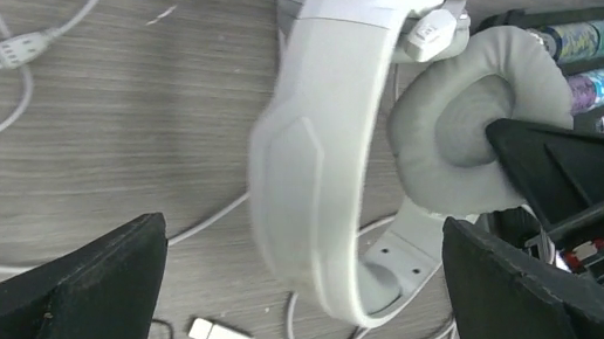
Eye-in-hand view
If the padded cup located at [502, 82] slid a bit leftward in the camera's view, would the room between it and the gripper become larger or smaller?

smaller

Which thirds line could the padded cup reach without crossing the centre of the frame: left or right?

right

